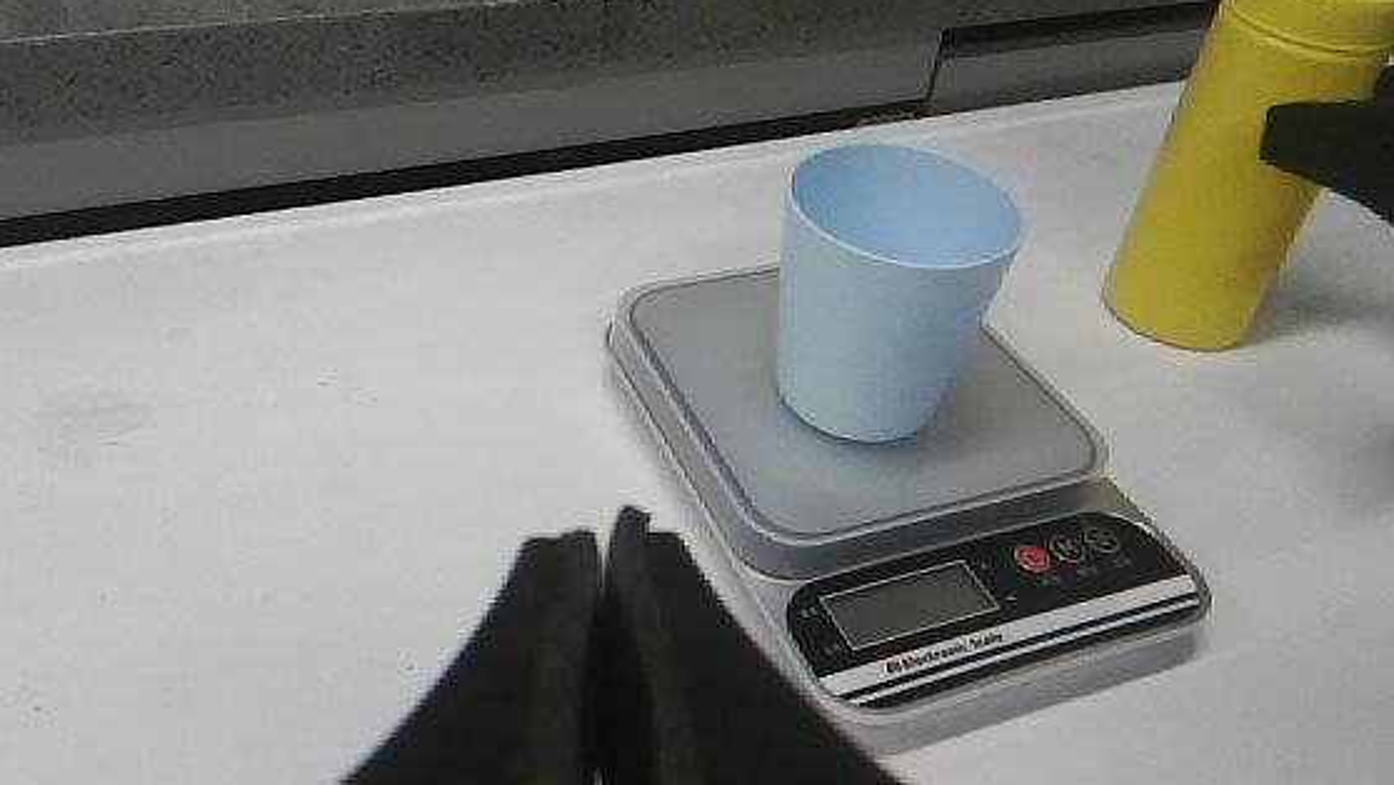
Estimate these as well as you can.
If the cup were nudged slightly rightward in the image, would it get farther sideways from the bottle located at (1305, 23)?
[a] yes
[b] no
b
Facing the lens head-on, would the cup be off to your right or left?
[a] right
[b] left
b
